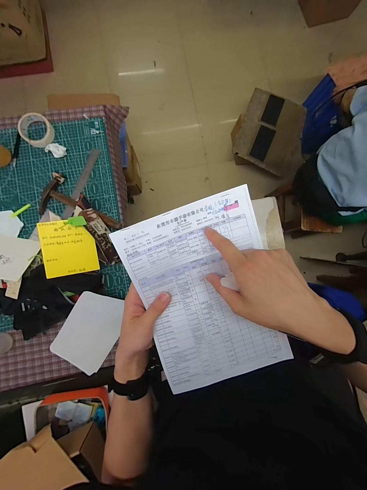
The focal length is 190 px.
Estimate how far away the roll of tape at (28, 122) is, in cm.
59.0
